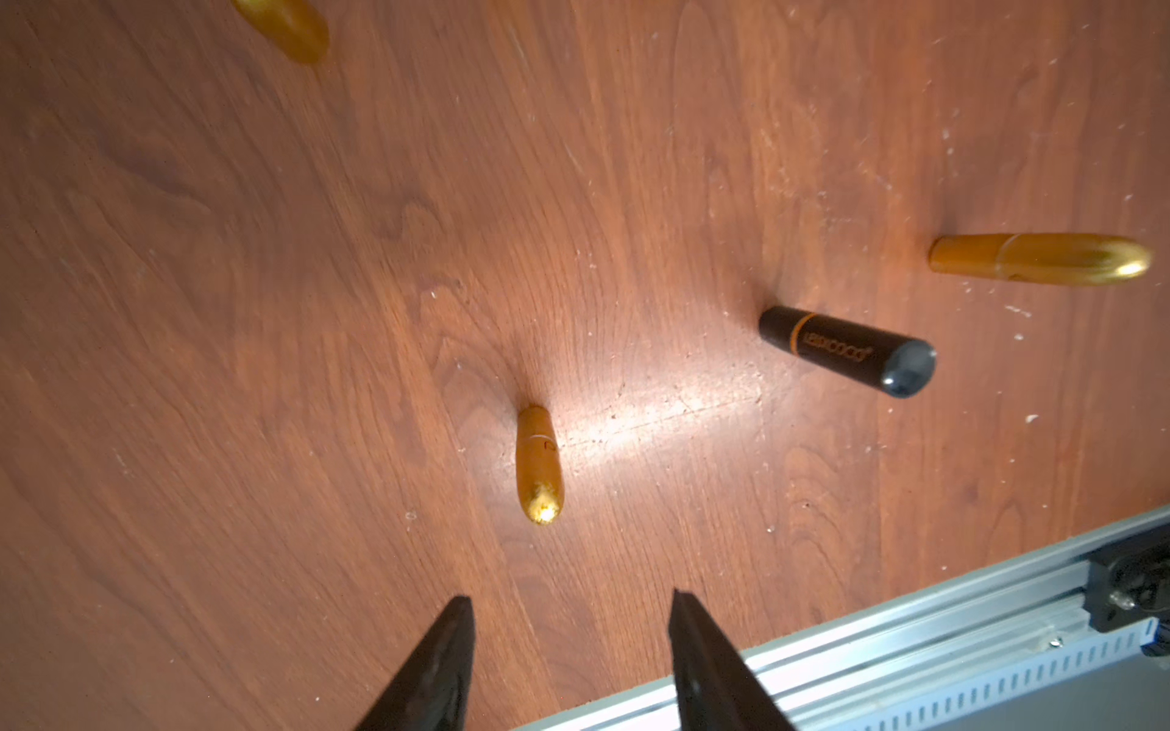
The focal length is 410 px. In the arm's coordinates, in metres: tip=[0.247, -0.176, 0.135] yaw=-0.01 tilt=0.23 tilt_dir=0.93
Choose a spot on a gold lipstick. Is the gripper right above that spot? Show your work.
Gold lipstick: pixel (537, 465)
Spot straight below the gripper: (552, 457)
Error right in the picture ≈ -0.006 m
Error up in the picture ≈ -0.001 m
Picture right, in the arm's axes = (cos(yaw), sin(yaw)) = (cos(-0.01), sin(-0.01)) = (1.000, -0.010)
Picture up, in the arm's axes = (-sin(yaw), cos(yaw)) = (0.010, 1.000)
Move = error right · picture right + error up · picture up = -0.006 · (1.000, -0.010) + (-0.001) · (0.010, 1.000) = (-0.006, -0.001) m
Target = tip + move = (0.247, -0.176) + (-0.006, -0.001) = (0.241, -0.177) m
Length of the move = √((-0.006)² + (-0.001)²) = 0.006 m
Lined up (within 0.02 m)? 0.006 < 0.02, so yes
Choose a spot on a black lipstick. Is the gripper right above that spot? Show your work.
Black lipstick: pixel (848, 349)
Spot straight below the gripper: (552, 457)
Error right in the picture ≈ 0.114 m
Error up in the picture ≈ 0.040 m
Picture right, in the arm's axes = (cos(yaw), sin(yaw)) = (cos(-0.01), sin(-0.01)) = (1.000, -0.010)
Picture up, in the arm's axes = (-sin(yaw), cos(yaw)) = (0.010, 1.000)
Move = error right · picture right + error up · picture up = 0.114 · (1.000, -0.010) + 0.040 · (0.010, 1.000) = (0.114, 0.039) m
Target = tip + move = (0.247, -0.176) + (0.114, 0.039) = (0.361, -0.137) m
Length of the move = √(0.114² + 0.039²) = 0.120 m
Lined up (within 0.02 m)? 0.120 ≥ 0.02, so no
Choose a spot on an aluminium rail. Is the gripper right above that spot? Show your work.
Aluminium rail: pixel (949, 607)
Spot straight below the gripper: (552, 457)
Error right in the picture ≈ 0.290 m
Error up in the picture ≈ -0.159 m
Picture right, in the arm's axes = (cos(yaw), sin(yaw)) = (cos(-0.01), sin(-0.01)) = (1.000, -0.010)
Picture up, in the arm's axes = (-sin(yaw), cos(yaw)) = (0.010, 1.000)
Move = error right · picture right + error up · picture up = 0.290 · (1.000, -0.010) + (-0.159) · (0.010, 1.000) = (0.288, -0.162) m
Target = tip + move = (0.247, -0.176) + (0.288, -0.162) = (0.535, -0.338) m
Length of the move = √(0.288² + (-0.162)²) = 0.330 m
Lined up (within 0.02 m)? 0.330 ≥ 0.02, so no
